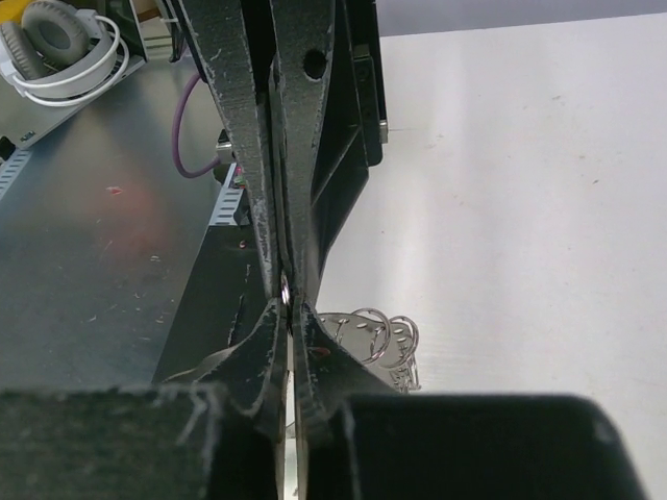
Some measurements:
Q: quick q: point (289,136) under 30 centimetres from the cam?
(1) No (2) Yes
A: 2
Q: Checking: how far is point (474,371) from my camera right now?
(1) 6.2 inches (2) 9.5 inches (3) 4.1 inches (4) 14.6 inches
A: 4
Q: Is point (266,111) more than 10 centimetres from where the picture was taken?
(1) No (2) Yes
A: 2
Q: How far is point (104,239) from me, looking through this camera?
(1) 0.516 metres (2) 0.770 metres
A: 1
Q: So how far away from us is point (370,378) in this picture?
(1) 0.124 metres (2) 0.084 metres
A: 2
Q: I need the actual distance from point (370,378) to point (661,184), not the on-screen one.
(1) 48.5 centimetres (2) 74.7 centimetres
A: 1
